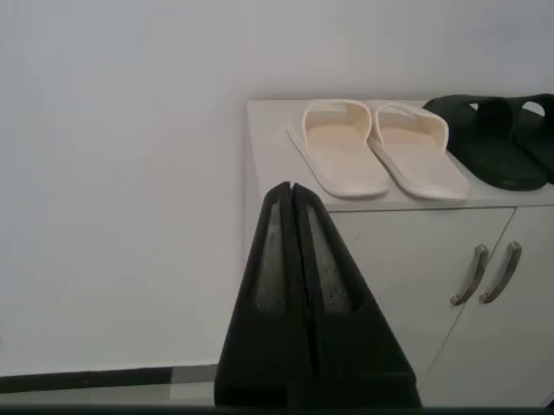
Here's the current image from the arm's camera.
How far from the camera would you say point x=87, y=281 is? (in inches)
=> 23.6 inches
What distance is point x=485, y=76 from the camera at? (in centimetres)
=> 52.1 centimetres
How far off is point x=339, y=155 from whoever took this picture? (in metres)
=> 0.327 metres
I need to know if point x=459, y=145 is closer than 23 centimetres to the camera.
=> no
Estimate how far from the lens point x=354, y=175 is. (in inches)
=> 11.9 inches
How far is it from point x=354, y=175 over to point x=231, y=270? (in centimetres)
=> 37.6 centimetres
